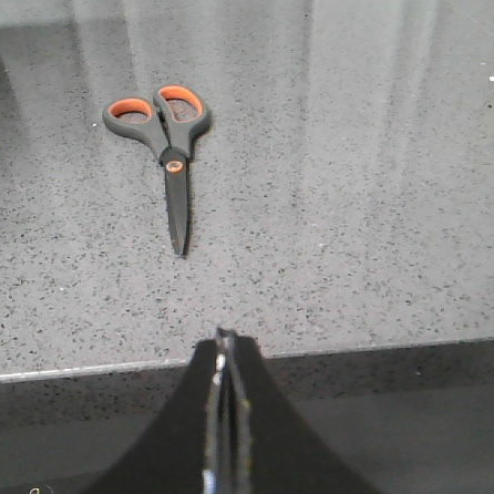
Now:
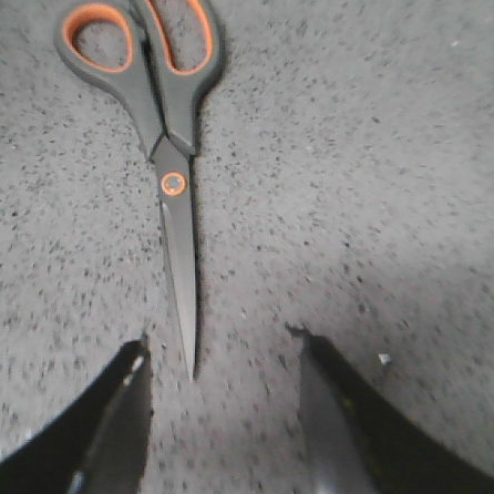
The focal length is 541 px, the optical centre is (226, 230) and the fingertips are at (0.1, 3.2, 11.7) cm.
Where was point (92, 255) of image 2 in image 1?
[117, 206]
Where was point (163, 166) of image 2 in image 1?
[168, 160]
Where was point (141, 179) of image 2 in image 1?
[153, 173]
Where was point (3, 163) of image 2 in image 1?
[62, 170]
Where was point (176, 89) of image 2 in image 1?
[178, 128]
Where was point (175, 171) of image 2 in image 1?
[176, 160]
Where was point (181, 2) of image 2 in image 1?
[184, 103]
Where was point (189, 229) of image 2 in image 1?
[184, 187]
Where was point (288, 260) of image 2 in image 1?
[252, 203]
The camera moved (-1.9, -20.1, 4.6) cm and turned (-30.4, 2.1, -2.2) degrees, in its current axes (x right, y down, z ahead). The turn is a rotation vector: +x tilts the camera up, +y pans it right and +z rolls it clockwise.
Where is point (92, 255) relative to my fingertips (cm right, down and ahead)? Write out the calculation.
Same point in image 1: (117, 206)
Lens distortion: small
With the camera's turn undone = (117, 206) rotated by (30.4, -2.1, 2.2) degrees = (80, -128)
Disparity in y = -128 − 255 = -383 px
Pixels from centre = -128 − 230 = -358 px
Depth = (focal length × move down − pixels from centre × move ahead) / disparity = (541 × (-20.1) − (-358) × 4.6) / (-383) = (-10874.1 − (-1646.8)) / (-383) = -9227.3 / (-383) = 24.1 cm
Right of the camera = (x − centre x) × depth / focal length = (92 − 226) × 24.1 / 541 = -6.0 cm
Down from the camera = (y − centre y) × depth / focal length = (255 − 230) × 24.1 / 541 = 1.1 cm
From the fingertips = (right, down, depth) − fingertips = (-6.0, 1.1, 24.1) − (0.1, 3.2, 11.7) = (-6.1, -2.1, 12.4) cm
Between the fingers? no
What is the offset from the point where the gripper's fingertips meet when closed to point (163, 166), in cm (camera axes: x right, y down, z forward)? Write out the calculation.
Same point in image 1: (168, 160)
Lens distortion: small
With the camera's turn undone = (168, 160) rotated by (30.4, -2.1, 2.2) degrees = (140, -194)
Disparity in y = -194 − 166 = -360 px
Pixels from centre = -194 − 230 = -424 px
Depth = (focal length × move down − pixels from centre × move ahead) / disparity = (541 × (-20.1) − (-424) × 4.6) / (-360) = (-10874.1 − (-1950.4)) / (-360) = -8923.7 / (-360) = 24.8 cm
Right of the camera = (x − centre x) × depth / focal length = (163 − 226) × 24.8 / 541 = -2.9 cm
Down from the camera = (y − centre y) × depth / focal length = (166 − 230) × 24.8 / 541 = -2.9 cm
From the fingertips = (right, down, depth) − fingertips = (-2.9, -2.9, 24.8) − (0.1, 3.2, 11.7) = (-3.0, -6.1, 13.1) cm
Between the fingers? no
